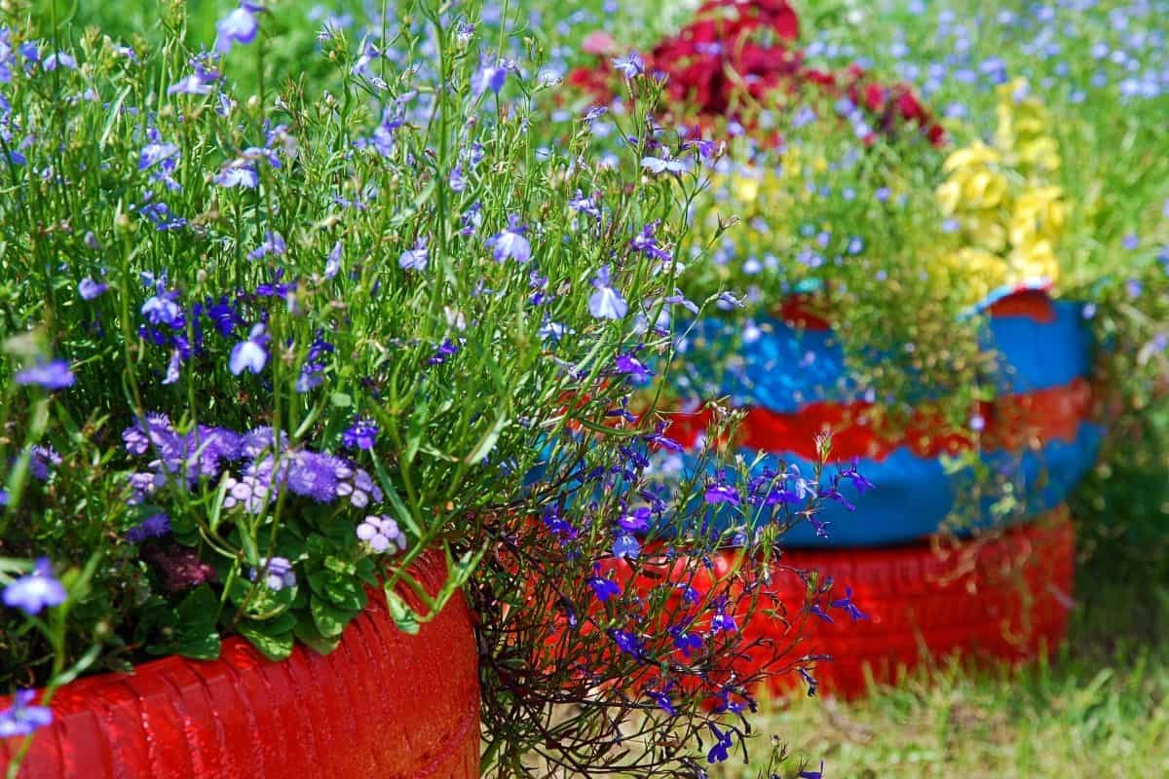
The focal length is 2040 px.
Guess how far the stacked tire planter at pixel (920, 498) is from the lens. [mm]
2458 mm, roughly.
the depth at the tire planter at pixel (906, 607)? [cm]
About 246.4 cm from the camera.
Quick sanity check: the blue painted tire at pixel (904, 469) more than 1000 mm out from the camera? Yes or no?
Yes
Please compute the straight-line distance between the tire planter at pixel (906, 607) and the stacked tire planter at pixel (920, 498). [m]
About 0.133 m apart.
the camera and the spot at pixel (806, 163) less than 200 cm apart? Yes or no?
No
